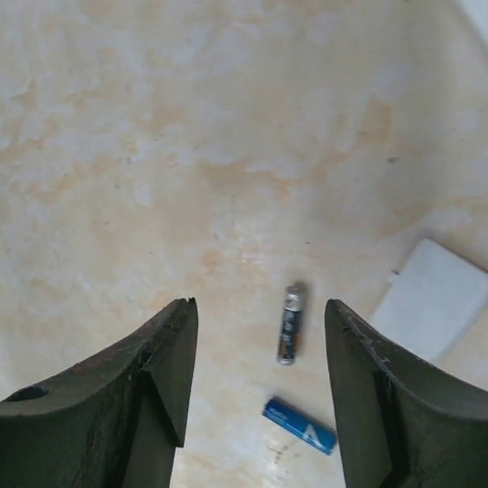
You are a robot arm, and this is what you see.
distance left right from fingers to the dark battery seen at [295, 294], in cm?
1.7 right
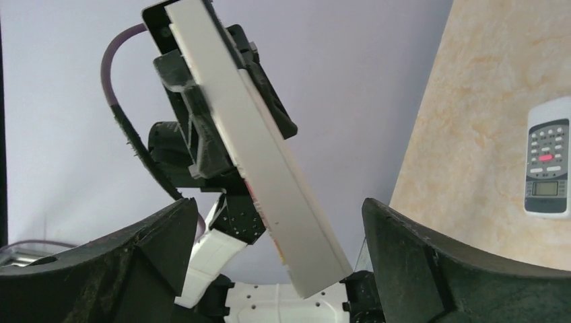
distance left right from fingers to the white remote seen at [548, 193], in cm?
28.9 right
